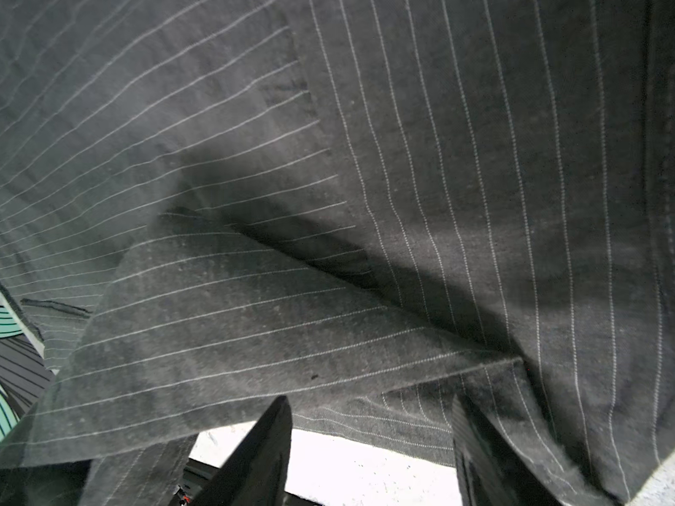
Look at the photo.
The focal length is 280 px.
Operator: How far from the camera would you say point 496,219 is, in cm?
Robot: 10.1
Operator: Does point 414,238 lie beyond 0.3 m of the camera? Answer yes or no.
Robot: No.
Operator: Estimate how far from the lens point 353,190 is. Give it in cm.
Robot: 12.6
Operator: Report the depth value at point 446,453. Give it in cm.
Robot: 15.5
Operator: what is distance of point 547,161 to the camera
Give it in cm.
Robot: 8.6
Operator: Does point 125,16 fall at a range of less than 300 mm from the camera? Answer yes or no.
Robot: Yes.
